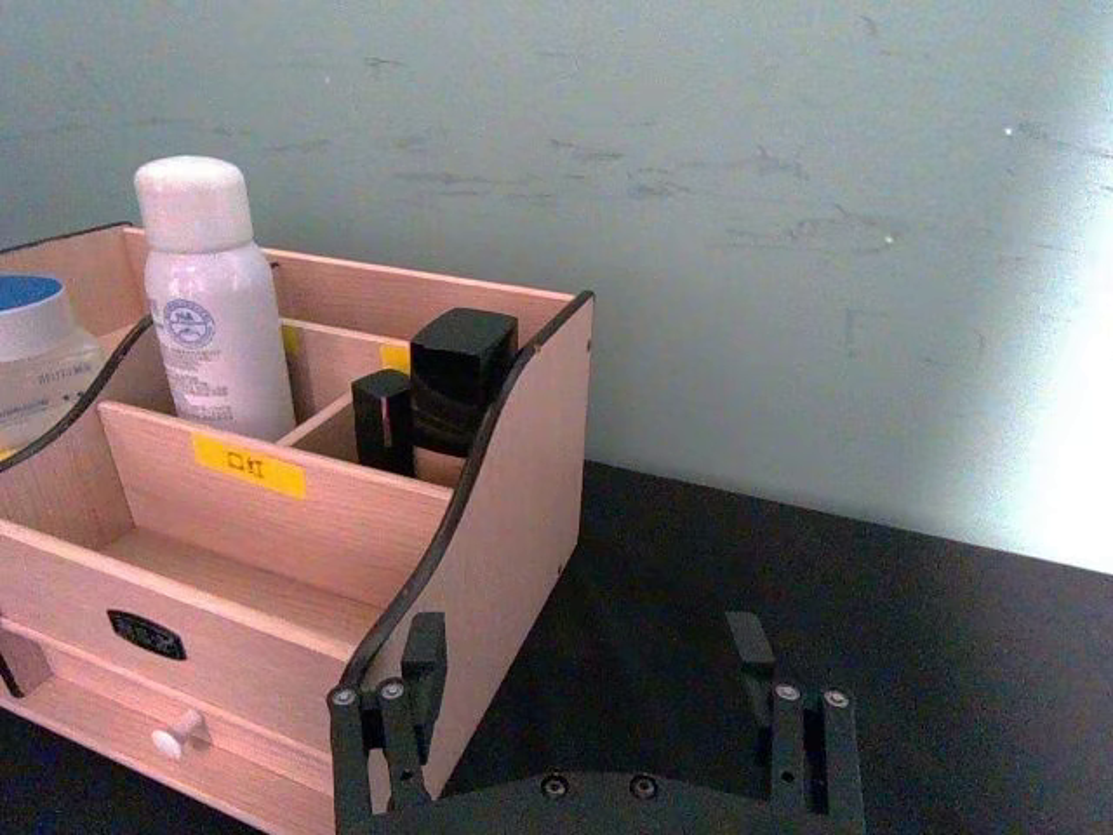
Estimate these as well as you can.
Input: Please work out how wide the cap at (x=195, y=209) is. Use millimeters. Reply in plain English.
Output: 35 mm
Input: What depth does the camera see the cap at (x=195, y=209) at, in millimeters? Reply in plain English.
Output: I'd estimate 232 mm.
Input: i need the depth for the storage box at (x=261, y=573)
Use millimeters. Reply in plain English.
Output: About 270 mm from the camera.
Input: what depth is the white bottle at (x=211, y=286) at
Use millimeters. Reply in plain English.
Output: Looks like 242 mm.
